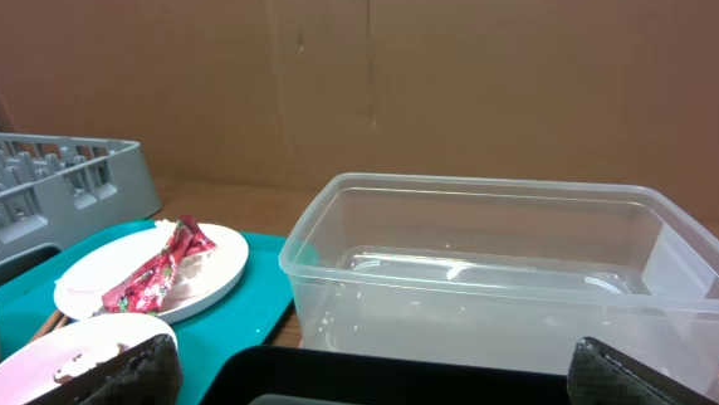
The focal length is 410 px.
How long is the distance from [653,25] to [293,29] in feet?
1.483

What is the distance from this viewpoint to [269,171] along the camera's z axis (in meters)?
0.694

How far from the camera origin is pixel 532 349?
0.880ft

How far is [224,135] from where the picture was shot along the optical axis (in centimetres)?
68.8

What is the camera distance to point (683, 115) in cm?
49.4

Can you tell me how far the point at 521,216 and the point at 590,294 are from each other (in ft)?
0.595

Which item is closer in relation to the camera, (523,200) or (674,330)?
(674,330)

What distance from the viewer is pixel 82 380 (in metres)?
0.070

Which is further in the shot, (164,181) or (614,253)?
(164,181)

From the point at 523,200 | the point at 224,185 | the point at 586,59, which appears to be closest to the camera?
the point at 523,200

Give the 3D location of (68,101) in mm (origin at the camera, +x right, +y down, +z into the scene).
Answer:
(-527, -184, 753)

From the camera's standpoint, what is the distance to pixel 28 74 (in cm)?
75.2

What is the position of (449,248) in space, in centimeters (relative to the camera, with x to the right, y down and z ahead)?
(10.1, 5.1, 45.2)

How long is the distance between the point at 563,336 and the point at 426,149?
1.259 ft

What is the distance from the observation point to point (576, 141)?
541mm

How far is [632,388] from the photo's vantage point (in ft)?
0.230

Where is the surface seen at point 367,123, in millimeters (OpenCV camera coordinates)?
(13, -117, 611)

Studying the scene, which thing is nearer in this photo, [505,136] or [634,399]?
[634,399]

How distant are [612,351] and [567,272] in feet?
1.285

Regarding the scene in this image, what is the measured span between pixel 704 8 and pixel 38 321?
77.3cm

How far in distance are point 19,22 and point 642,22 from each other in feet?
3.086

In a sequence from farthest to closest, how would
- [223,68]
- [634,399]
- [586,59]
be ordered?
[223,68] → [586,59] → [634,399]

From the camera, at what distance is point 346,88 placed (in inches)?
23.46
